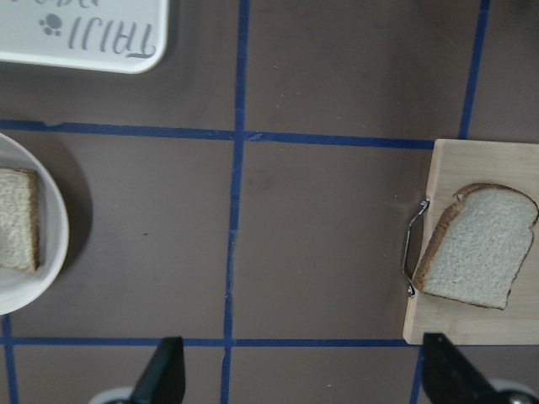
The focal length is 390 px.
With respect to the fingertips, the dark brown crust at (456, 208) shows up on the right side of the frame.
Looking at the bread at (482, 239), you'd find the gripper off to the left in this shot.
